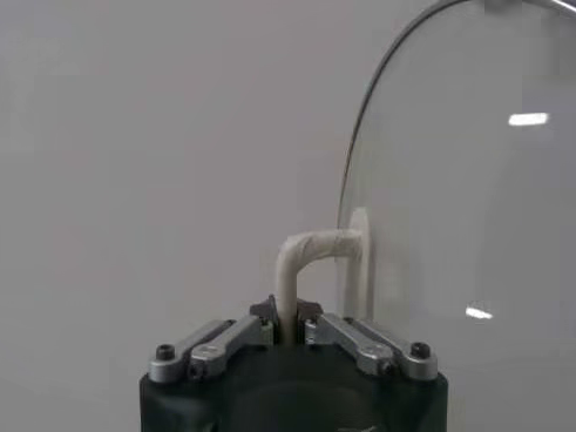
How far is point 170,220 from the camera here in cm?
45.4

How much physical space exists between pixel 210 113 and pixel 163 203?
121 mm

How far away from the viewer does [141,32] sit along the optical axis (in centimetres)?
45.0

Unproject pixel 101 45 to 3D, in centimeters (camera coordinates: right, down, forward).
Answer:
(-22.5, -20.6, 44.9)

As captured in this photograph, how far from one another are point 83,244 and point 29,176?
10.9cm

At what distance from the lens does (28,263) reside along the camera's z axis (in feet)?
1.501

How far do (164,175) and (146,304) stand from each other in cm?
15.7

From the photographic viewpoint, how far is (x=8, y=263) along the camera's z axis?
45.7 centimetres

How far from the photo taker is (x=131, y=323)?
456 millimetres

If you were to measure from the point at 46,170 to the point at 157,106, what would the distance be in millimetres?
161

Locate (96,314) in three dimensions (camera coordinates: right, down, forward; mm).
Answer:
(-235, 120, 456)

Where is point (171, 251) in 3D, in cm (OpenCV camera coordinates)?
(-14.0, 4.3, 45.4)

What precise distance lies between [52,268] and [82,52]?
0.874 ft

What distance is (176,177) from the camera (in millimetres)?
454

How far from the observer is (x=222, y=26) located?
44.9 cm

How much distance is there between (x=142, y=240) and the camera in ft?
1.491

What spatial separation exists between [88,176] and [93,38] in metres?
0.167

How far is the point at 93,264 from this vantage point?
456mm
